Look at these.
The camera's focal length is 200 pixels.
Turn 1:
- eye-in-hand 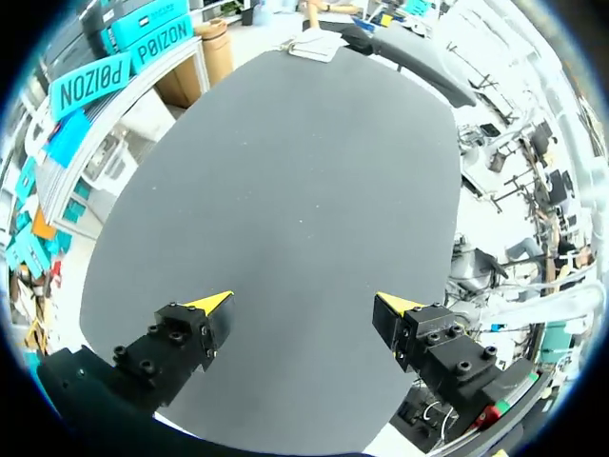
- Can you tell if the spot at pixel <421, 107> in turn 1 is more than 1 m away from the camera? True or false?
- false
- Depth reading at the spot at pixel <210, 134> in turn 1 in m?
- 0.350 m
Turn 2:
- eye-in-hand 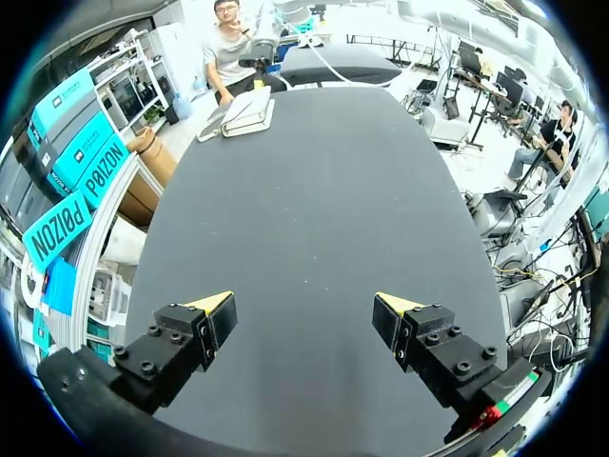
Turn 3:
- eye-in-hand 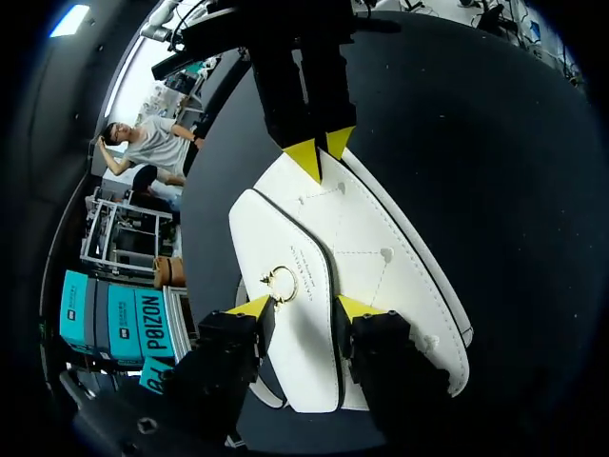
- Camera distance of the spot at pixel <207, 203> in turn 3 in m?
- 0.389 m
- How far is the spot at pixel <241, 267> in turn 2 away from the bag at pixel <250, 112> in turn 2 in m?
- 0.436 m
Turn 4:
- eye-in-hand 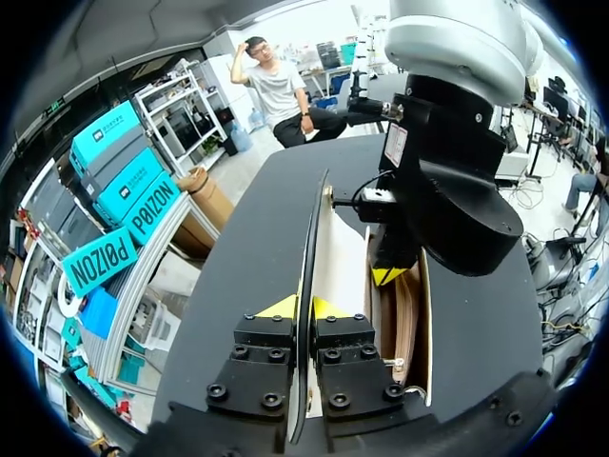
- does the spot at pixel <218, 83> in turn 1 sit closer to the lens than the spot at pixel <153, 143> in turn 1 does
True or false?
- true
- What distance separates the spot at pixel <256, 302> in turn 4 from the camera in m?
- 0.332 m
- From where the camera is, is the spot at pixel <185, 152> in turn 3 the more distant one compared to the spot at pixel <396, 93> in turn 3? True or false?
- true
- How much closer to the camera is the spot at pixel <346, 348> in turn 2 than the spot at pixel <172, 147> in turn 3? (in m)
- 0.992 m
